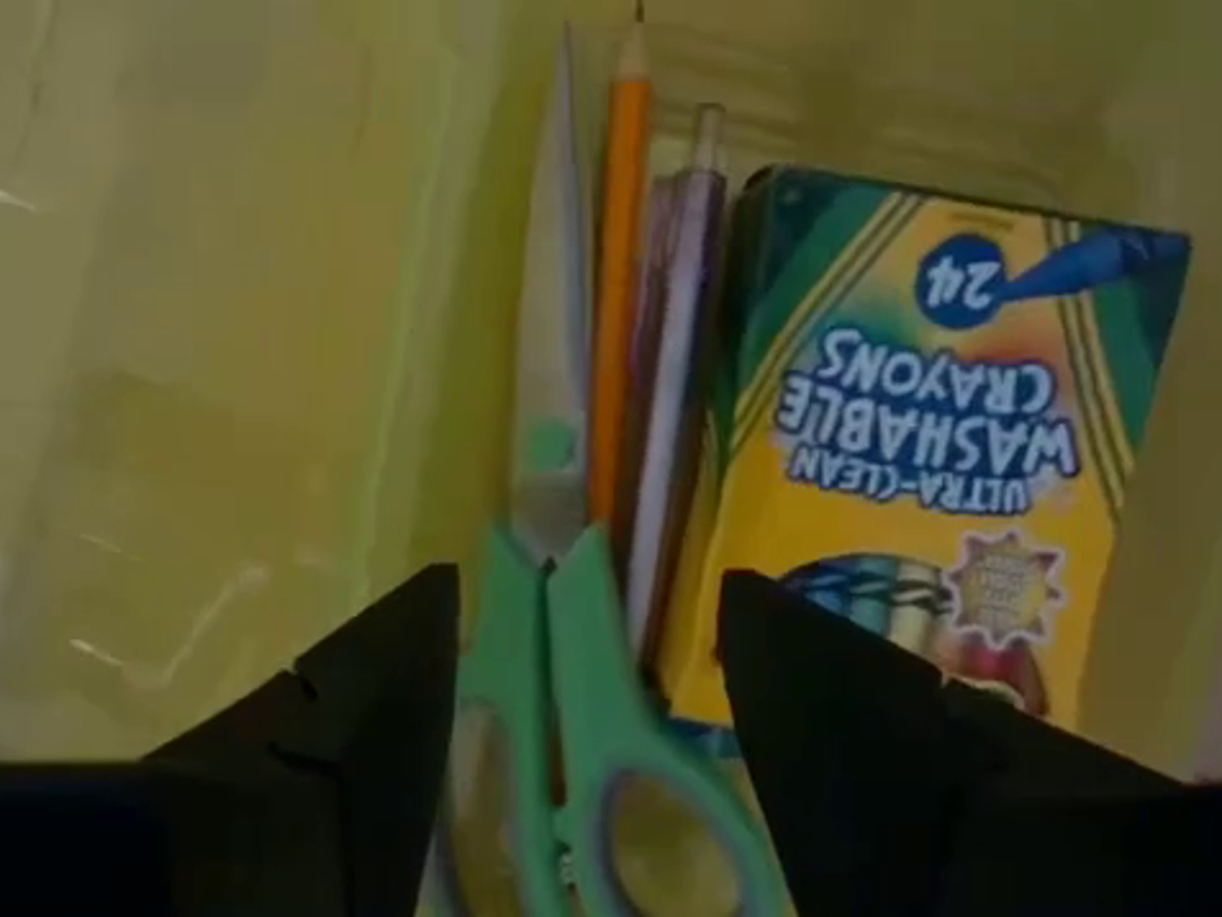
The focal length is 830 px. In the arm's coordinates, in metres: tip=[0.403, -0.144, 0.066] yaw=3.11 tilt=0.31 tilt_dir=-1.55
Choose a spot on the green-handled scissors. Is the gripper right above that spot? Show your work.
Green-handled scissors: at (560, 697)
Where the gripper would land: (585, 563)
Error right in the image ≈ -0.004 m
Error up in the image ≈ -0.027 m
Image right, in the arm's axes = (cos(yaw), sin(yaw)) = (cos(3.11), sin(3.11)) = (-1.000, 0.032)
Image up, in the arm's axes = (-sin(yaw), cos(yaw)) = (-0.032, -1.000)
Move = error right * image right + error up * image up = -0.004 * (-1.000, 0.032) + (-0.027) * (-0.032, -1.000) = (0.005, 0.027) m
Target = tip + move = (0.403, -0.144) + (0.005, 0.027) = (0.408, -0.117) m
Length of the move = sqrt(0.005^2 + 0.027^2) = 0.027 m
Lined up (within 0.02 m)? 0.027 >= 0.02, so no
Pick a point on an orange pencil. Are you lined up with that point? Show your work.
Orange pencil: at (619, 283)
Where the gripper would land: (585, 563)
Error right in the image ≈ 0.006 m
Error up in the image ≈ 0.052 m
Image right, in the arm's axes = (cos(yaw), sin(yaw)) = (cos(3.11), sin(3.11)) = (-1.000, 0.032)
Image up, in the arm's axes = (-sin(yaw), cos(yaw)) = (-0.032, -1.000)
Move = error right * image right + error up * image up = 0.006 * (-1.000, 0.032) + 0.052 * (-0.032, -1.000) = (-0.008, -0.052) m
Target = tip + move = (0.403, -0.144) + (-0.008, -0.052) = (0.395, -0.196) m
Length of the move = sqrt((-0.008)^2 + (-0.052)^2) = 0.053 m
Lined up (within 0.02 m)? 0.053 >= 0.02, so no
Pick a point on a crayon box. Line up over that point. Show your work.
Crayon box: at (933, 440)
Where the gripper would land: (585, 563)
Error right in the image ≈ 0.059 m
Error up in the image ≈ 0.023 m
Image right, in the arm's axes = (cos(yaw), sin(yaw)) = (cos(3.11), sin(3.11)) = (-1.000, 0.032)
Image up, in the arm's axes = (-sin(yaw), cos(yaw)) = (-0.032, -1.000)
Move = error right * image right + error up * image up = 0.059 * (-1.000, 0.032) + 0.023 * (-0.032, -1.000) = (-0.060, -0.021) m
Target = tip + move = (0.403, -0.144) + (-0.060, -0.021) = (0.343, -0.165) m
Length of the move = sqrt((-0.060)^2 + (-0.021)^2) = 0.064 m
Lined up already (within 0.02 m)? 0.064 >= 0.02, so no
